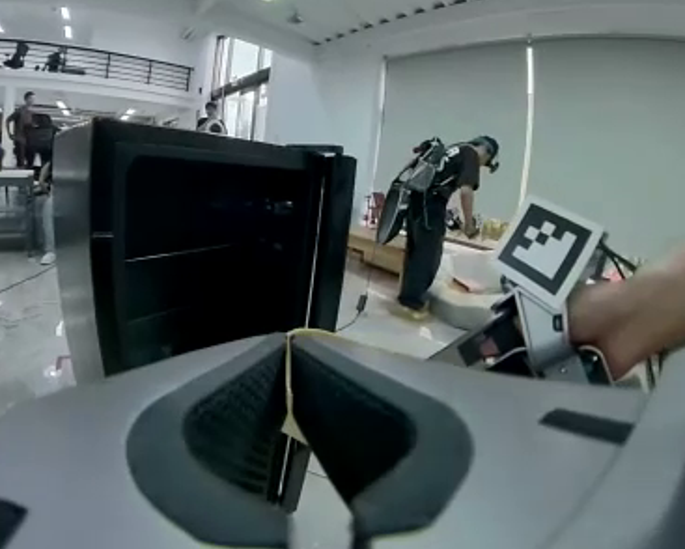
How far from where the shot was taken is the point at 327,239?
49.9 centimetres

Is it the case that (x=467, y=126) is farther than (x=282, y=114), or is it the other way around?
(x=282, y=114)

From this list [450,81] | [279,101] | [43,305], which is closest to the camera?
[43,305]

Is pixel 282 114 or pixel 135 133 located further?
pixel 282 114

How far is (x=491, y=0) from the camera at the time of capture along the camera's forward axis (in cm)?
185.9

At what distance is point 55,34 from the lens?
273.2cm

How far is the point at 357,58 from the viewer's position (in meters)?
3.04

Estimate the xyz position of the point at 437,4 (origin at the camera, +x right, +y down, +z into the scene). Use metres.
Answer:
(1.187, -2.701, 2.125)

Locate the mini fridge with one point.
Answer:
(193, 254)

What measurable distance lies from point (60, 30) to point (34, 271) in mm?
6846

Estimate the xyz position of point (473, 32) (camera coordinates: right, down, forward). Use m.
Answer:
(1.531, -2.381, 2.231)

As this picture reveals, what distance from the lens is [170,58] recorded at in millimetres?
5180

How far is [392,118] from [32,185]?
4078 millimetres

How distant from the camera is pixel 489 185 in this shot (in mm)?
2763

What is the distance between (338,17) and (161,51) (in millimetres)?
6043

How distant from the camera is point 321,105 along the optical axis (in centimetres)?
357.6

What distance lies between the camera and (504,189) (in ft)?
8.81

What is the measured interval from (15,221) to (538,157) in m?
5.11
